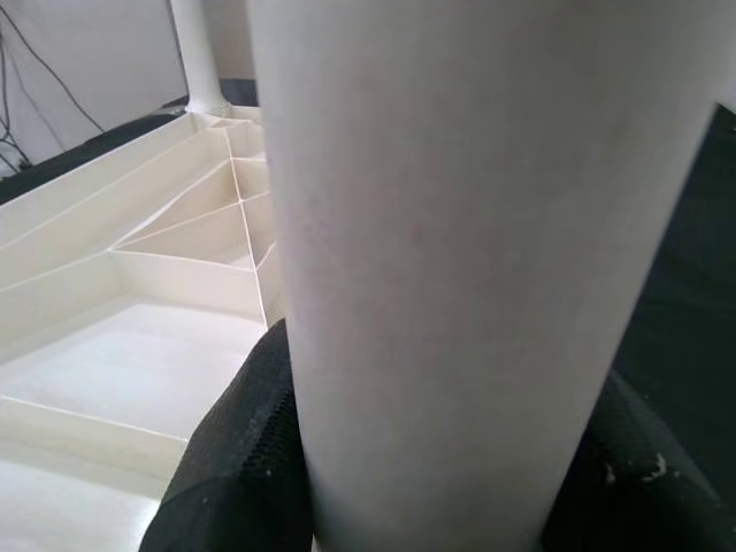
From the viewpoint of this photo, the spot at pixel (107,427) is 6 inches away.
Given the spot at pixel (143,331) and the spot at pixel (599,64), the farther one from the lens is the spot at pixel (143,331).
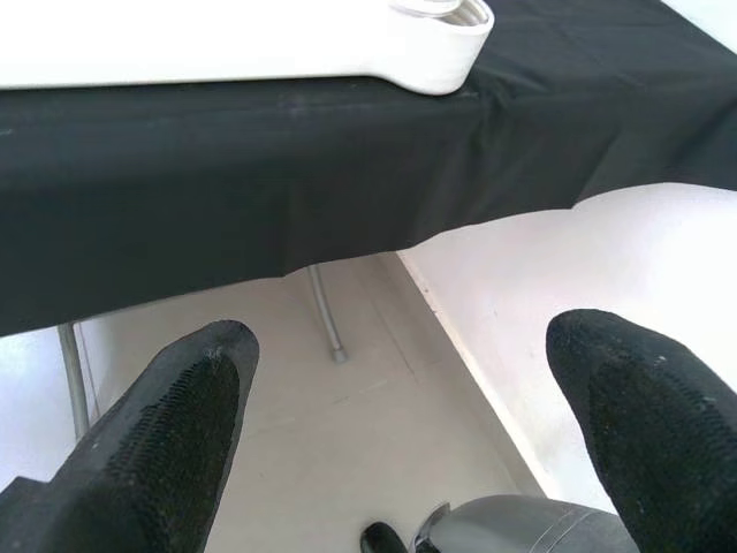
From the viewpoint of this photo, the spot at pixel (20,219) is 7 inches away.
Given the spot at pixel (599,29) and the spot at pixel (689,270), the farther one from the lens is the spot at pixel (689,270).
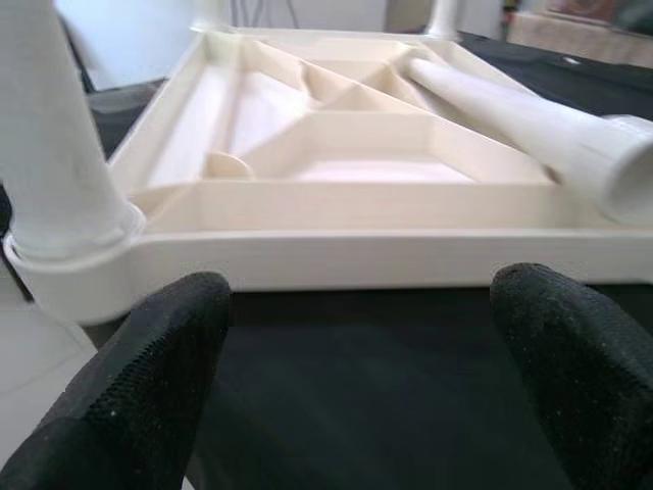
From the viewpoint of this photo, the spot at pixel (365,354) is 7 inches away.
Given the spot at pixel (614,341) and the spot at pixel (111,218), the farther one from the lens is the spot at pixel (111,218).
